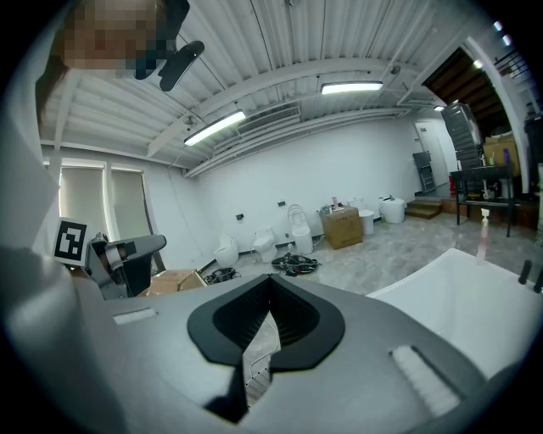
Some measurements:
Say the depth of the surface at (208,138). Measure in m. Depth: 2.38 meters.
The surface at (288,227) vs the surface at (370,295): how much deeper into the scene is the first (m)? Looks like 2.57 meters.
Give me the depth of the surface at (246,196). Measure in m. 3.11 meters.
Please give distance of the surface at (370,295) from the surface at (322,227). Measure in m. Roughly 2.48 meters in a straight line.
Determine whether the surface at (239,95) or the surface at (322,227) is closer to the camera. That's the surface at (239,95).
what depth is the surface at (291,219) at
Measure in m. Roughly 2.73 meters.
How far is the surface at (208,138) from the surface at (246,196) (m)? That's roughly 1.59 meters.
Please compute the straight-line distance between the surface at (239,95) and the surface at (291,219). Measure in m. I'd say 2.39 meters.
